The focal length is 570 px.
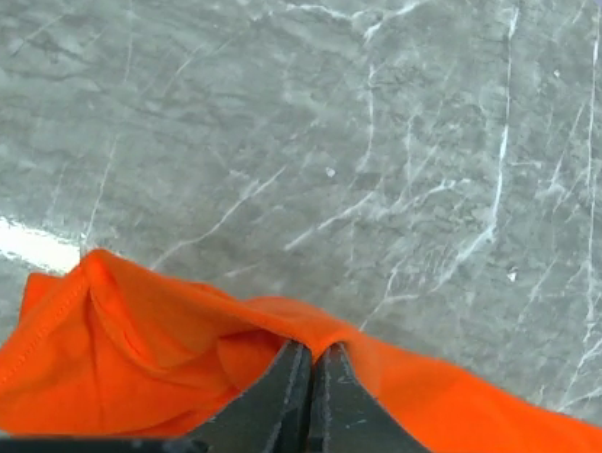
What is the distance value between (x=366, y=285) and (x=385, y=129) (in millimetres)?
119

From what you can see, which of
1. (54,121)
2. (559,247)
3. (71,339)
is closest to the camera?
(71,339)

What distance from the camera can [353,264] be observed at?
40.6cm

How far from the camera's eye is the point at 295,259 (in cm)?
39.2

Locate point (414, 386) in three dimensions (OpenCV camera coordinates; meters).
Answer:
(0.078, 0.111, 0.381)

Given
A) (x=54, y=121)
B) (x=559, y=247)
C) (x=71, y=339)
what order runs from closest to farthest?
(x=71, y=339) → (x=54, y=121) → (x=559, y=247)

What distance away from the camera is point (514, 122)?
1.578ft

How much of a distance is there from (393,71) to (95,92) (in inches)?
8.54

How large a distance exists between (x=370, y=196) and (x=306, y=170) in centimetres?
5.2

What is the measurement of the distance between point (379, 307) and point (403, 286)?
2.6 centimetres

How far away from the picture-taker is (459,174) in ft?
1.483

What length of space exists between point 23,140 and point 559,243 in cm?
41.2

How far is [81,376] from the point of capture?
0.278 meters

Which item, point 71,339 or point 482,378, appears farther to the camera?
point 482,378

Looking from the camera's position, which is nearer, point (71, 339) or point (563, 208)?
point (71, 339)

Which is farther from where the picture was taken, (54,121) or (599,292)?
(599,292)

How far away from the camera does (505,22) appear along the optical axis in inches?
19.48

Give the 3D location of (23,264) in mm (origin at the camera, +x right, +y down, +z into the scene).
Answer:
(-158, 23, 334)

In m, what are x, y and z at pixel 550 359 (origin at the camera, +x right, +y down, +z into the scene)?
(0.210, 0.111, 0.456)

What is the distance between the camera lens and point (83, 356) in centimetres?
27.6

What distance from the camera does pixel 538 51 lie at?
1.654ft

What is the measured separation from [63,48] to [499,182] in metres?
0.332

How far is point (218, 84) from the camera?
0.394m
